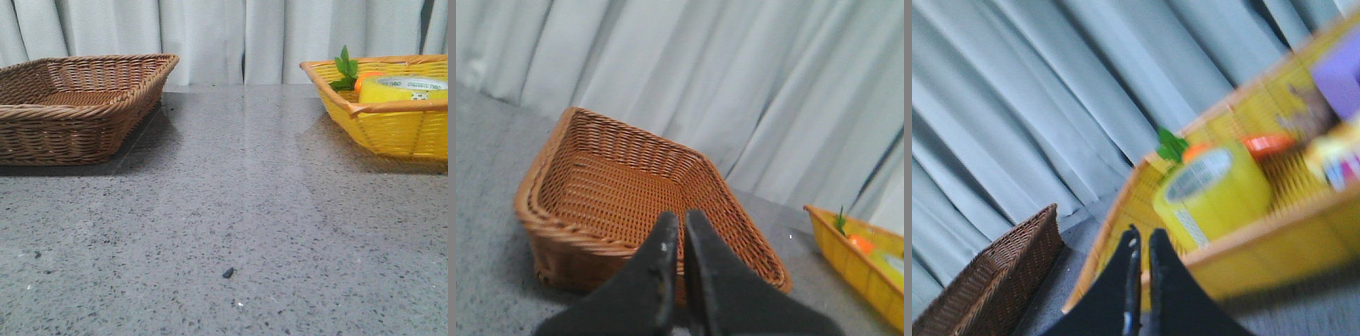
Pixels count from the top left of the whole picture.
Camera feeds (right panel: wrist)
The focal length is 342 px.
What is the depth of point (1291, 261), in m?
0.225
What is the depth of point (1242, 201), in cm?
31.6
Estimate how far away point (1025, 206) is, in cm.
80.0
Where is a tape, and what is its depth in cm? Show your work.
Pixel: (1213, 190)
Opposite edges: (1162, 219), (1260, 170)
Size in pixels = √((1260 - 1162)² + (219 - 170)²) = 110 px
True size ≈ 10.8 cm
Depth = focal length × true size / size in pixels = 342 × 10.8 / 110 = 33.6 cm
